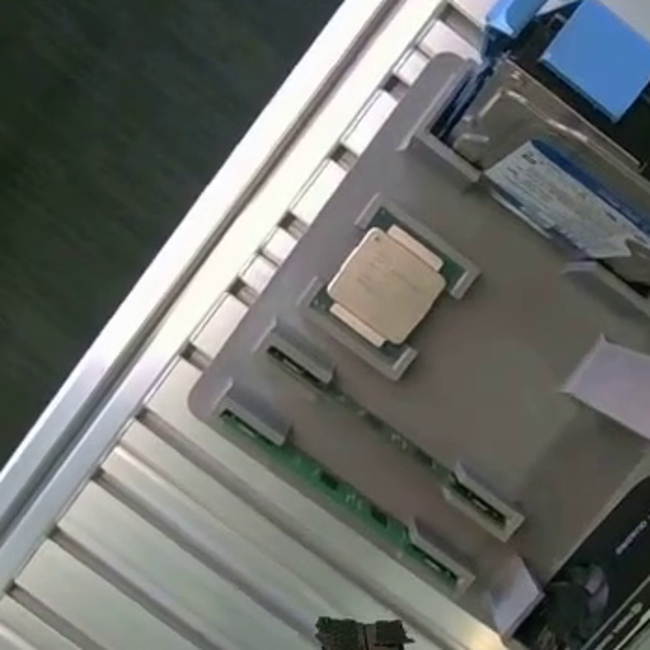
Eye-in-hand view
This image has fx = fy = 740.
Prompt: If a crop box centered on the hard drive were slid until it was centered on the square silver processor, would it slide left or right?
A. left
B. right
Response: A

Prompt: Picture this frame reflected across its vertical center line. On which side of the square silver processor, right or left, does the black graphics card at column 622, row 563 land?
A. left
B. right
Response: A

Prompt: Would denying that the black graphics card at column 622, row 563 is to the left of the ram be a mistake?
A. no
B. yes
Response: A

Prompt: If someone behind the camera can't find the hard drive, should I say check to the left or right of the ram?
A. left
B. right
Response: B

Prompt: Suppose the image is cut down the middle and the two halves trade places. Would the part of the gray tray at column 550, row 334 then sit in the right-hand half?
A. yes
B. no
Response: B

